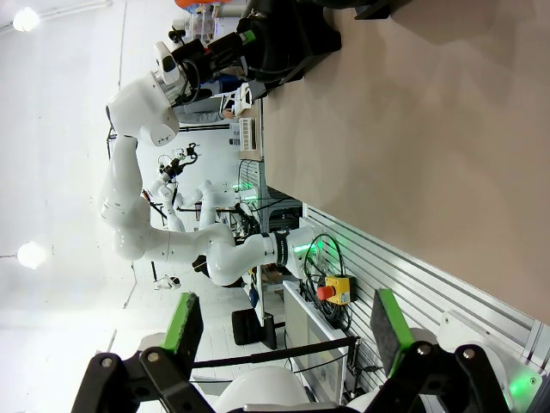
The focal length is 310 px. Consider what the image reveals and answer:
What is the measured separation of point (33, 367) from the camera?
249.4 centimetres

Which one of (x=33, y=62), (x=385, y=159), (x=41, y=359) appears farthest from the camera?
(x=33, y=62)

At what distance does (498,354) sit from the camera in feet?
1.156

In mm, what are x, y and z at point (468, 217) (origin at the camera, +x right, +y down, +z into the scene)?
(211, 4, 297)

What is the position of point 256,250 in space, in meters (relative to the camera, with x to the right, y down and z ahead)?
(-0.067, 0.129, 1.061)

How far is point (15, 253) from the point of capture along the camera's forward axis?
415.1 cm

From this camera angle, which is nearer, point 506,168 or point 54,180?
point 506,168

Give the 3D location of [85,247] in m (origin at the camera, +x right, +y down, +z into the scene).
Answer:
(-3.266, 0.585, 4.619)

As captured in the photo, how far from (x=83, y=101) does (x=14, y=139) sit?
1.556 metres

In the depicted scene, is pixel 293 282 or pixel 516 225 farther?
pixel 293 282

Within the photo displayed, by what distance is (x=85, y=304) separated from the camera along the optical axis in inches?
160.87

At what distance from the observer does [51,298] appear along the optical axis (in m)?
4.033

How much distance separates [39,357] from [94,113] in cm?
393.4

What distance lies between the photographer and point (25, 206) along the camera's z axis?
4204 millimetres

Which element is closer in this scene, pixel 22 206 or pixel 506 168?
pixel 506 168

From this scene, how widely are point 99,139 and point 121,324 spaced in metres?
3.033

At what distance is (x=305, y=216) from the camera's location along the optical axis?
1221mm

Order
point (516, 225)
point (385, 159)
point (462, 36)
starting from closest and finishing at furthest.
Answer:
point (516, 225), point (462, 36), point (385, 159)

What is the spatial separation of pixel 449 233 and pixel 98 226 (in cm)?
540.0

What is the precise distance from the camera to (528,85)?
0.197 meters

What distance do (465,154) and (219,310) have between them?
4017 mm

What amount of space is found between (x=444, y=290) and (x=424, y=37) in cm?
42.4

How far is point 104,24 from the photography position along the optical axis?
440.8 centimetres
